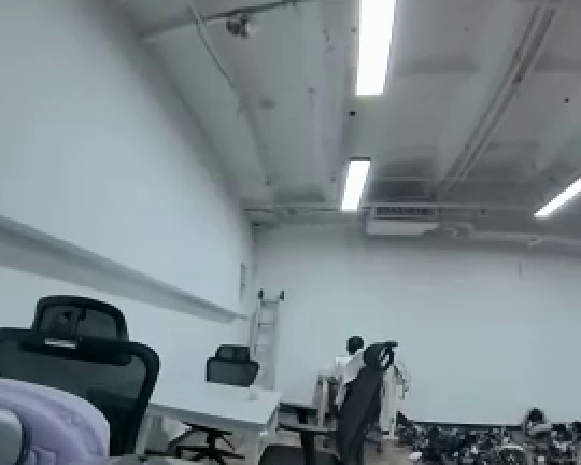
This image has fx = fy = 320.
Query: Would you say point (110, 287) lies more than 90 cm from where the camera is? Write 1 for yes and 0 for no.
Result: 1
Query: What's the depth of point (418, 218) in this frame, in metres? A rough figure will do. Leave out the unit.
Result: 5.01
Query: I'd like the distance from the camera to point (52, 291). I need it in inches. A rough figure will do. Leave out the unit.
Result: 47
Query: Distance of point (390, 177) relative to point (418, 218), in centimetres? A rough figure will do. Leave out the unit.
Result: 74
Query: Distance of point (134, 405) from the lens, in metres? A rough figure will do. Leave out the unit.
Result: 0.72
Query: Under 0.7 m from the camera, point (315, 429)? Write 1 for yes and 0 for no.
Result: 0
